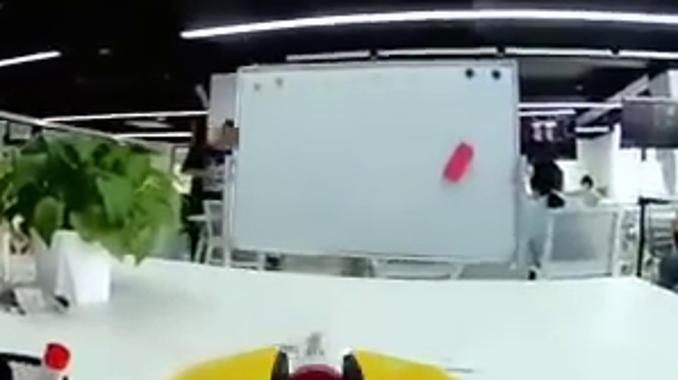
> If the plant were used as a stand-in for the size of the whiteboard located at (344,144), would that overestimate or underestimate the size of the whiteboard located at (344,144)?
Underestimate.
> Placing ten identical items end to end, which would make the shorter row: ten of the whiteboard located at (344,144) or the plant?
The plant.
